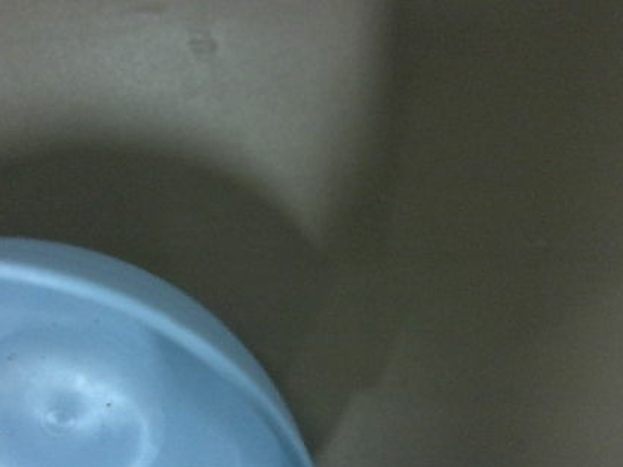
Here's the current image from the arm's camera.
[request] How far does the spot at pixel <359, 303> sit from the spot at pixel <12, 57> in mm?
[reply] 99
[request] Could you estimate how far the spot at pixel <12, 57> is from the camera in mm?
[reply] 150
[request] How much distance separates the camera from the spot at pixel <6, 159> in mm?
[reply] 157
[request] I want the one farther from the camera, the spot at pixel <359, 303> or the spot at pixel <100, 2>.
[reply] spot at pixel <359, 303>
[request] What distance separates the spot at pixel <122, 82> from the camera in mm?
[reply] 153
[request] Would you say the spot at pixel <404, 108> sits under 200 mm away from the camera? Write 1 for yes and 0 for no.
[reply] 1
